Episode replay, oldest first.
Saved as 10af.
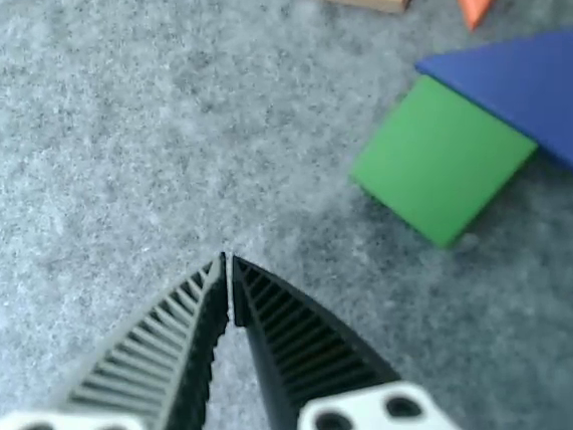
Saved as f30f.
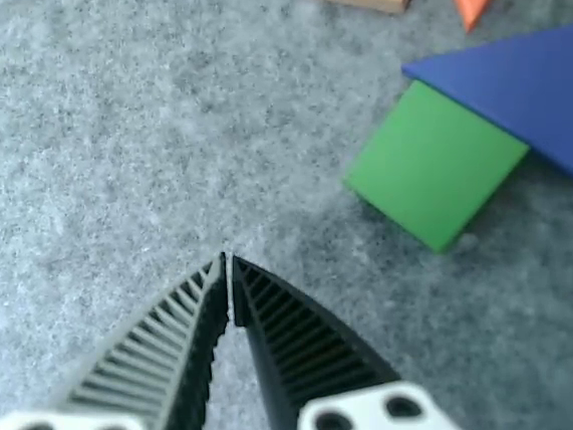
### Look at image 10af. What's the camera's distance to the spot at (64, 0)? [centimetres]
18.9 centimetres.

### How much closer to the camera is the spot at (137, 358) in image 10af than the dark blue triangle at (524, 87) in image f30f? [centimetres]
3.1 centimetres.

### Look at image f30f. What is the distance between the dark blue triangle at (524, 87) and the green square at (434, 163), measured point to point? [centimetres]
2.9 centimetres.

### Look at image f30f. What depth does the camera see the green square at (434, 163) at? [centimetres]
12.7 centimetres.

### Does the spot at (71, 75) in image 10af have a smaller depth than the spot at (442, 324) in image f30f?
No.

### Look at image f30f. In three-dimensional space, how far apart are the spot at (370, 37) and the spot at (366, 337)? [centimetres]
9.3 centimetres.

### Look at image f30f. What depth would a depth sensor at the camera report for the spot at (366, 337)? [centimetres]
13.8 centimetres.

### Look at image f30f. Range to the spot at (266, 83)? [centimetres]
15.5 centimetres.

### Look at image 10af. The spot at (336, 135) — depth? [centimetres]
14.6 centimetres.

